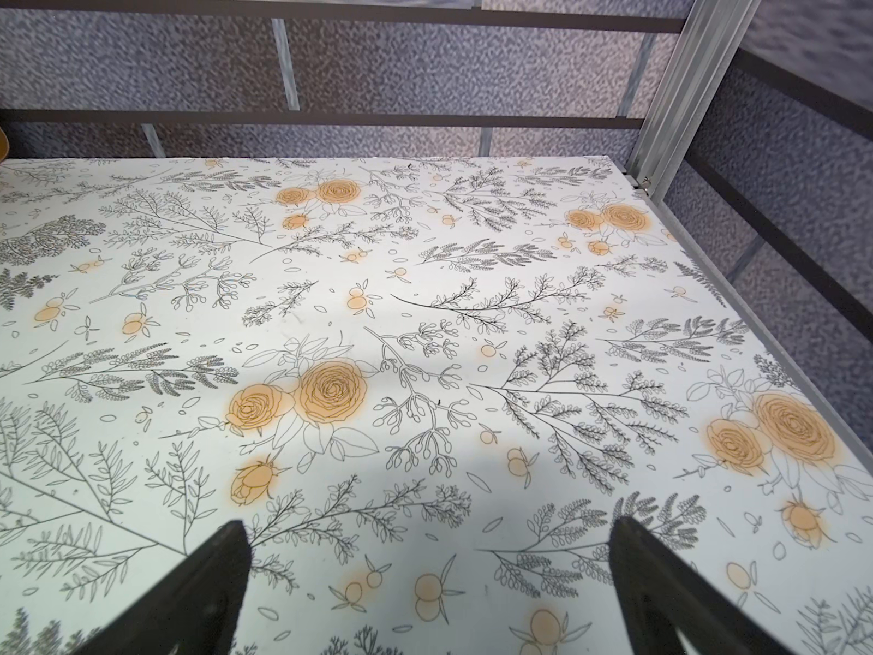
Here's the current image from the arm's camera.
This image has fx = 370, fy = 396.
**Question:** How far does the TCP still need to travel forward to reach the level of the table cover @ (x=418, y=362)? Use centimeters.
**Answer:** 12.7

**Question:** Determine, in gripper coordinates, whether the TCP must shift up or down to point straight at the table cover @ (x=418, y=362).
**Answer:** down

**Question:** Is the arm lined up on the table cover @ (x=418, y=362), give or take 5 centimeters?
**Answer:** Yes

